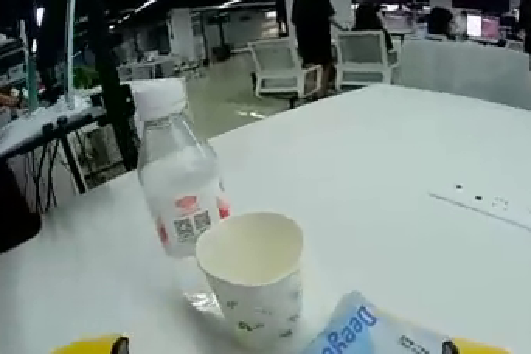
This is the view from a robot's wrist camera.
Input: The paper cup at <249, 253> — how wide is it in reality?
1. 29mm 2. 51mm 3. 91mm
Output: 2
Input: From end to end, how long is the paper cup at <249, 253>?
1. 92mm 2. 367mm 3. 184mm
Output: 1
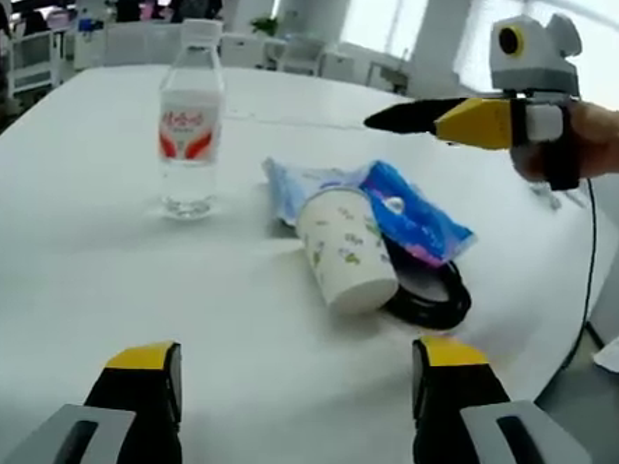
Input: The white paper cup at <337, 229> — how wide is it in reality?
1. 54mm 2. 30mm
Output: 1
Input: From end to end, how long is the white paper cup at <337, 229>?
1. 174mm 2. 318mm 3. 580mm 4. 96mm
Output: 4
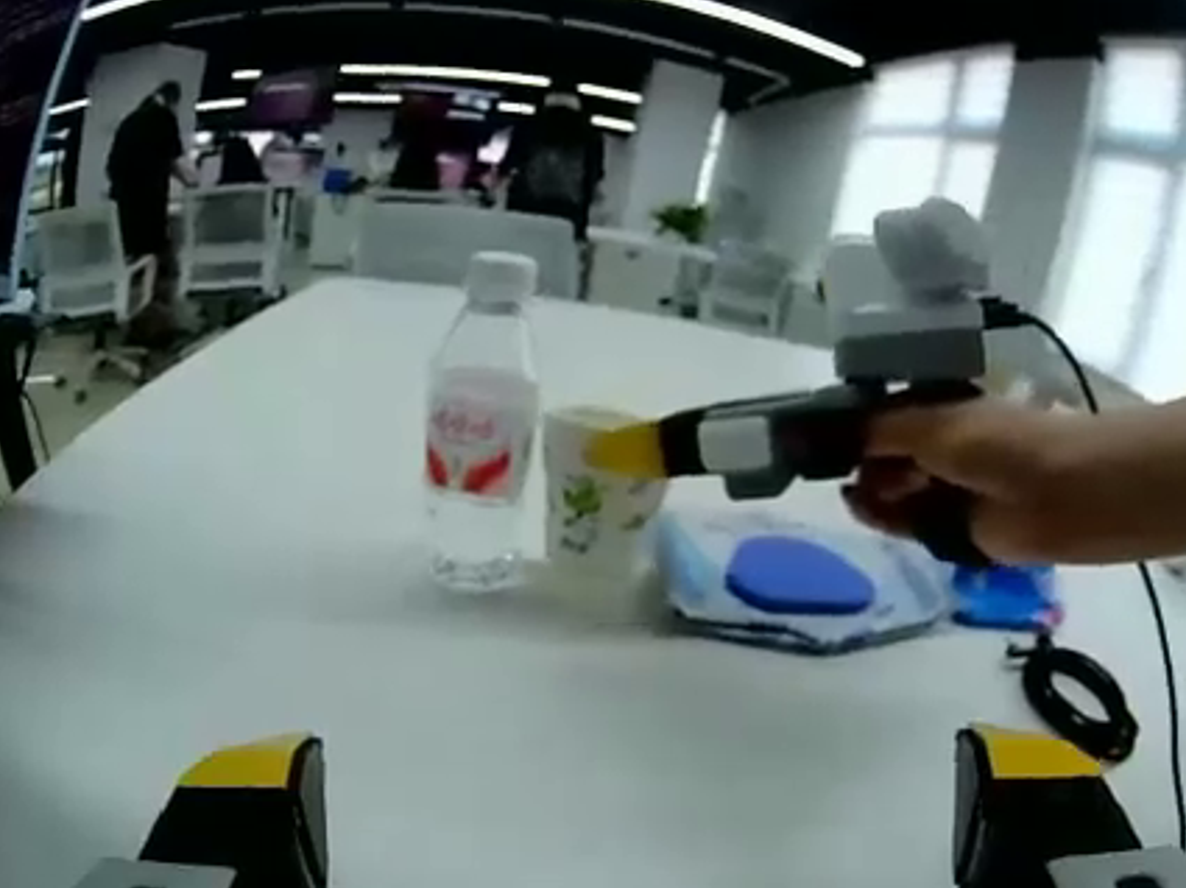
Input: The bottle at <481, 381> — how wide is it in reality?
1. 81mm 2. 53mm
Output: 2
